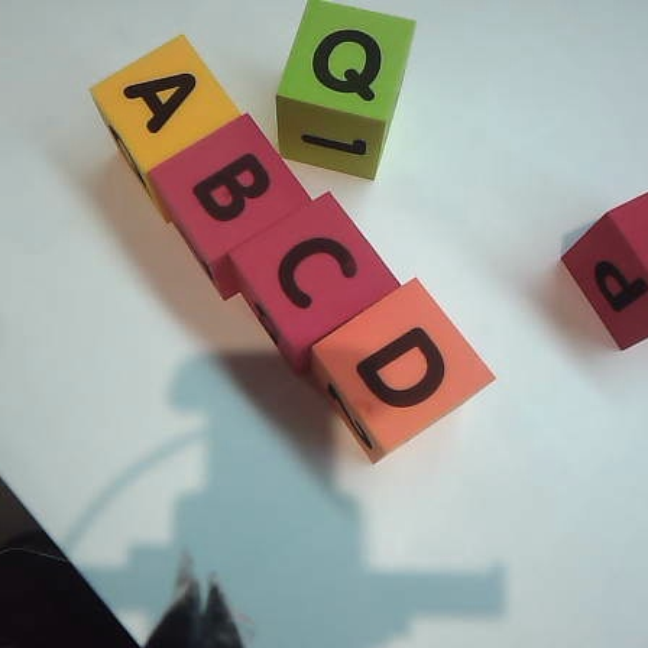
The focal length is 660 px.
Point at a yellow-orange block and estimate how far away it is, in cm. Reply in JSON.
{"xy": [164, 104], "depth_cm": 28.5}
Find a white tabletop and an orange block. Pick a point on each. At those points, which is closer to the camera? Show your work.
White tabletop: at (603, 491), depth ≈ 28.2 cm
Orange block: at (402, 363), depth ≈ 24.9 cm
Depths: 24.9 < 28.2
Answer: orange block
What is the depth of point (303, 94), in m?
0.282
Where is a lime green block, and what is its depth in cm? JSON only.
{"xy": [347, 83], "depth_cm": 28.2}
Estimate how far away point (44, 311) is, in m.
0.319
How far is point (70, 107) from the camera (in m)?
0.346
